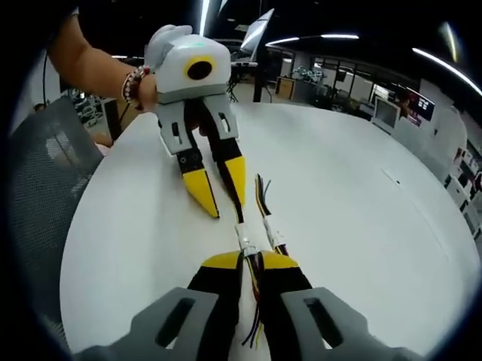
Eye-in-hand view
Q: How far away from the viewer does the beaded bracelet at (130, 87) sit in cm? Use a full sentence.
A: The camera sees the beaded bracelet at (130, 87) at a depth of 14 centimeters.
